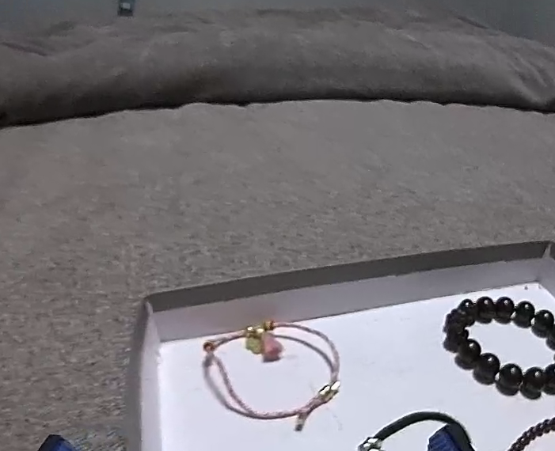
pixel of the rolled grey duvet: (255, 62)
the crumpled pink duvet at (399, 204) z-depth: not in frame
